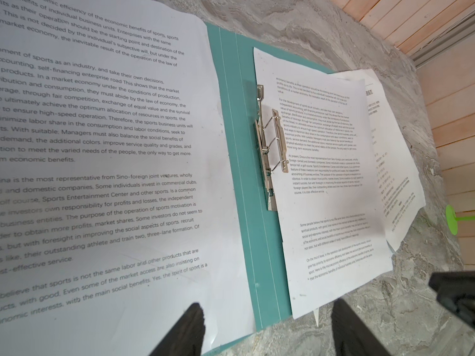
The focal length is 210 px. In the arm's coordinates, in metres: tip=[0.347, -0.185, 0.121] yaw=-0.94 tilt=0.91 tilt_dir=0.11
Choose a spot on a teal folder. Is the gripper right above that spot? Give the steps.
Teal folder: at (232, 46)
Going straight down, the gripper lands at: (196, 287)
Offset right in the image ~ 0.017 m
Offset up in the image ~ 0.246 m
Image right, in the arm's axes = (cos(yaw), sin(yaw)) = (cos(-0.94), sin(-0.94)) = (0.590, -0.808)
Image up, in the arm's axes = (-sin(yaw), cos(yaw)) = (0.808, 0.590)
Move = offset right * image right + offset up * image up = 0.017 * (0.590, -0.808) + 0.246 * (0.808, 0.590) = (0.209, 0.131) m
Goal = tip + move = (0.347, -0.185) + (0.209, 0.131) = (0.556, -0.054) m
Distance to move = sqrt(0.209**2 + 0.131**2) = 0.247 m
Lined up (within 0.02 m)? 0.247 >= 0.02, so no
